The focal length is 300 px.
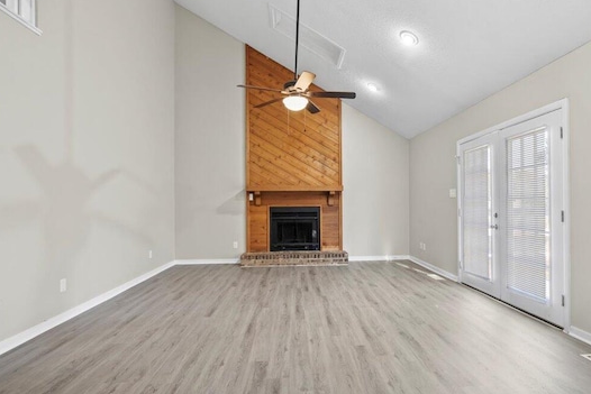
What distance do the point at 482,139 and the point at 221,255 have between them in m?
4.89

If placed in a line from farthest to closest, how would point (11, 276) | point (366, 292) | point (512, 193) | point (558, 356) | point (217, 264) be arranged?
point (217, 264), point (366, 292), point (512, 193), point (11, 276), point (558, 356)

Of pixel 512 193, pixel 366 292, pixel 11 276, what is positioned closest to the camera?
pixel 11 276

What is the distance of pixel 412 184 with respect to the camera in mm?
6078

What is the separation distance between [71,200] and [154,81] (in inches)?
111

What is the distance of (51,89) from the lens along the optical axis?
9.84 ft

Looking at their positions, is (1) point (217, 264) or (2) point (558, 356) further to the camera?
(1) point (217, 264)

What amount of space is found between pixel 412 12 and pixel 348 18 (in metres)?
0.95

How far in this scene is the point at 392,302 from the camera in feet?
11.3

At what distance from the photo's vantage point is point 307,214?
20.4 ft

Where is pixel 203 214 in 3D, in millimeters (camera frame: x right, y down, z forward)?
(-1784, 365, 6091)

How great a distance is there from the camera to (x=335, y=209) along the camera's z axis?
624 cm

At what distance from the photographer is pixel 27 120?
2.72 m

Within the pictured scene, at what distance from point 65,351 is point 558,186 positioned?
4.38 metres

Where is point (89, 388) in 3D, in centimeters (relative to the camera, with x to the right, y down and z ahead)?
(-125, 118, 190)

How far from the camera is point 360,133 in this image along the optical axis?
630 centimetres

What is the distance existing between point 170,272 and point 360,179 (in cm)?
401

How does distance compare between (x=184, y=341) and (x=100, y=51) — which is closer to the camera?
(x=184, y=341)

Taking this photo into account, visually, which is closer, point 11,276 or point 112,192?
point 11,276

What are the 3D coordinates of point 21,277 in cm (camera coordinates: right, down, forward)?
(-225, 67, 263)

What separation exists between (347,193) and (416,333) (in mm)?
3891

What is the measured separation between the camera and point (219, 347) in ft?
7.90

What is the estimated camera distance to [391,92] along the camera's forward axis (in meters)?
4.90
